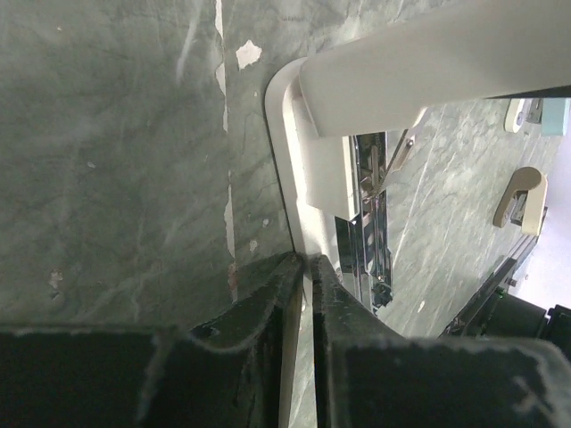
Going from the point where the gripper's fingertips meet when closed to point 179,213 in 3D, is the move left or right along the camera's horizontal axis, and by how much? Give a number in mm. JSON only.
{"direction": "left", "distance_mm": 36}

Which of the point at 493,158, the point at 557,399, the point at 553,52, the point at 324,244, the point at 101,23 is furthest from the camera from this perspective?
the point at 493,158

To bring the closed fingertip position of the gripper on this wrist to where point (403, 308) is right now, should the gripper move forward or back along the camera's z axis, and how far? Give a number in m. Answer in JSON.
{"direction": "forward", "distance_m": 0.112}

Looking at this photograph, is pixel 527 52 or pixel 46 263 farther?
pixel 46 263

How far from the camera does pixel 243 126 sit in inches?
4.46

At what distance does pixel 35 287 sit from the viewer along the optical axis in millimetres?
88

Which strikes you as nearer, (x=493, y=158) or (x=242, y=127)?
(x=242, y=127)

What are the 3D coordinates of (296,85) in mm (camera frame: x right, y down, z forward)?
(3, -36, 108)

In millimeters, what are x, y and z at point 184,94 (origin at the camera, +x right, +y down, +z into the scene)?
(-25, -30, 97)

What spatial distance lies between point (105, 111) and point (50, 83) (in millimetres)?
11

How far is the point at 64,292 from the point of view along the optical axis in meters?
0.09

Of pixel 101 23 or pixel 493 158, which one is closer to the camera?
pixel 101 23

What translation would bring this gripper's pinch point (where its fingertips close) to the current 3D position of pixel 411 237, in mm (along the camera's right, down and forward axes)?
(71, -4, 83)

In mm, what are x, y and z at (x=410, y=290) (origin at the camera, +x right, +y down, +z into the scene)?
(87, 53, 260)

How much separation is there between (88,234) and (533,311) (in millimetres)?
472

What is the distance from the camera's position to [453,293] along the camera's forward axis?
34.9 centimetres

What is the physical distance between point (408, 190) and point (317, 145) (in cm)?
11.1

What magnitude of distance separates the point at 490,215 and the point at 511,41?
1.114 feet

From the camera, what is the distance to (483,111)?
252 mm

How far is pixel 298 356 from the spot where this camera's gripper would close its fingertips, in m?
0.06

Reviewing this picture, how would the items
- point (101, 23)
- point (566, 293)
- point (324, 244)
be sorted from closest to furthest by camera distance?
point (101, 23) → point (324, 244) → point (566, 293)

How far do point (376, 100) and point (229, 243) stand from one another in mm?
65

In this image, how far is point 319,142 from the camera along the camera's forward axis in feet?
0.36

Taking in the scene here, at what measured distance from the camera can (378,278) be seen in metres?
0.15

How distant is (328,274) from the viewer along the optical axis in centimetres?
11.6

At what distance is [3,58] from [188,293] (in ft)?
0.24

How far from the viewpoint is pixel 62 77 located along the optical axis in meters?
0.08
